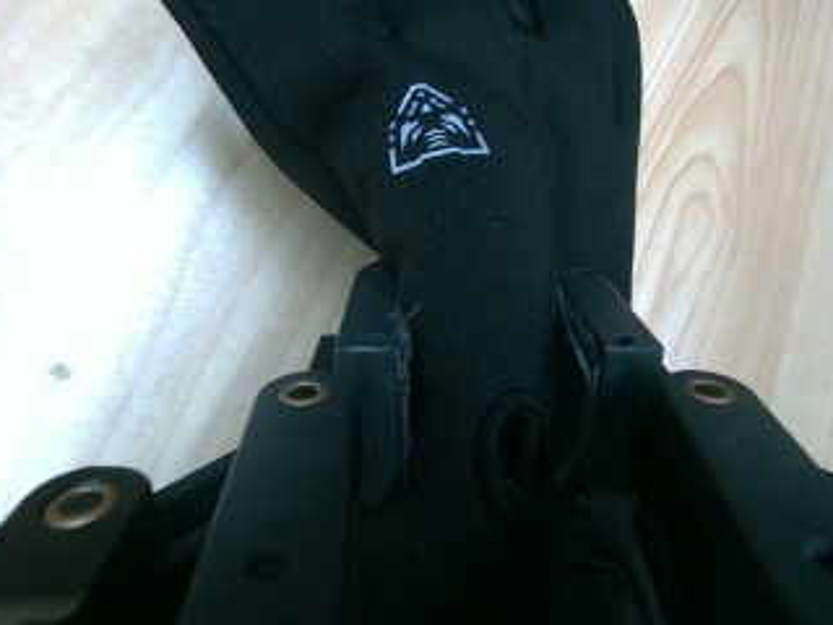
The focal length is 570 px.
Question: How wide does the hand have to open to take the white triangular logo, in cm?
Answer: That'd be about 1.4 centimeters.

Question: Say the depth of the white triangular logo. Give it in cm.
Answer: Depth: 9.4 centimeters.

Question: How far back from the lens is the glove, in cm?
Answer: Somewhere near 9.1 centimeters.

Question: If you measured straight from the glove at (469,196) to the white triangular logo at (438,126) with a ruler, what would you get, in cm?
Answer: Best guess: 1.4 centimeters.

